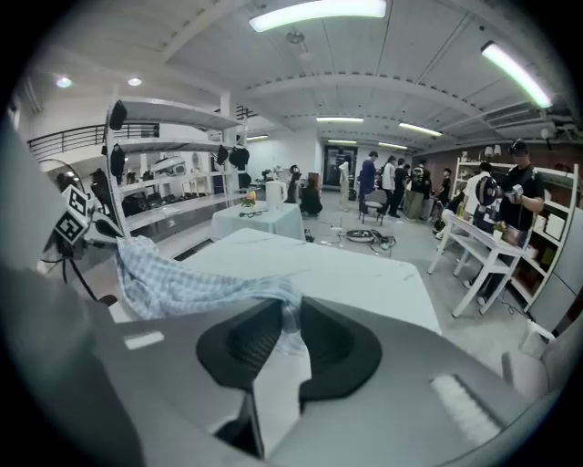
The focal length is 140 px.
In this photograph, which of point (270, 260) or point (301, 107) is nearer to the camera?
point (270, 260)

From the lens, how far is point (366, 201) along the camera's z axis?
2772 millimetres

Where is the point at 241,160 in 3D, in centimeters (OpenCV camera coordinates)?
(-90.0, -116.4, 212.2)

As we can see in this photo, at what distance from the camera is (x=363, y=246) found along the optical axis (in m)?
1.959

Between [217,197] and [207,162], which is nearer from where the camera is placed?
[217,197]

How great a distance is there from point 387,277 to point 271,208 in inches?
41.20

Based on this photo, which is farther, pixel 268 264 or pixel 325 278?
pixel 268 264

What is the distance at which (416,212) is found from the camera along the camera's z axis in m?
3.180

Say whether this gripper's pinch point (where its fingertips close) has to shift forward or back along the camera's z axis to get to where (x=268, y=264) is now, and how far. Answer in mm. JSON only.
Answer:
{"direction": "forward", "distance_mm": 281}

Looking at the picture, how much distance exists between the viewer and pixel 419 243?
2.013 metres

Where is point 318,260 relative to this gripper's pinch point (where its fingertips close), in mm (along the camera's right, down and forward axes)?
(79, 42, 299)

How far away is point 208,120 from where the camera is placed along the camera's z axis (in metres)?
1.553

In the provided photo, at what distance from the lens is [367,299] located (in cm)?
26.6

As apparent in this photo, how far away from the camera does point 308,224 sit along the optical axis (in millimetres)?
2757

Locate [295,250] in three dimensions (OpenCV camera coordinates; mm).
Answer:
(4, 72, 459)

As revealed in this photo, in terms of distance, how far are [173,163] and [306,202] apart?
268.4 centimetres

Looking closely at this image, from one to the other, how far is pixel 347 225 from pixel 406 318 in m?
2.672

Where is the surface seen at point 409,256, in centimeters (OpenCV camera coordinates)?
(170.9, 41.3, 166.8)

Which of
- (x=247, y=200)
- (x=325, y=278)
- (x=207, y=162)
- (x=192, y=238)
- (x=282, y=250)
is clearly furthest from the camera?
(x=207, y=162)

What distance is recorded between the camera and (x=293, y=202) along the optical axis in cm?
264.1

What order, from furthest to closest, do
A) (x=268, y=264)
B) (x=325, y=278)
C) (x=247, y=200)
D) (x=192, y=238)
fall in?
(x=192, y=238)
(x=247, y=200)
(x=268, y=264)
(x=325, y=278)

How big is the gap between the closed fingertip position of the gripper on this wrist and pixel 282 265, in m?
0.281

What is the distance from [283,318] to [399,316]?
275 mm

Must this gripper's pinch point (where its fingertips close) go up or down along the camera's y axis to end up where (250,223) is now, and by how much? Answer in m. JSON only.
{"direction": "up", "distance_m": 0.099}

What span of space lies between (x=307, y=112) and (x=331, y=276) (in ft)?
15.852

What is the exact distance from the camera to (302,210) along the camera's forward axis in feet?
11.104

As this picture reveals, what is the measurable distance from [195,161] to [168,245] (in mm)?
3839
